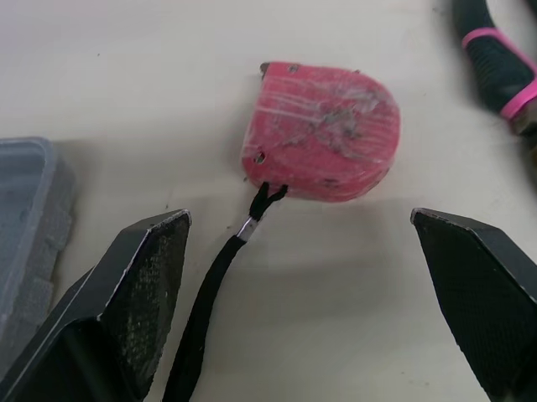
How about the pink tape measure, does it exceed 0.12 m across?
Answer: no
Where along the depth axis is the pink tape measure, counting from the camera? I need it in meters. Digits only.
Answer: 0.119
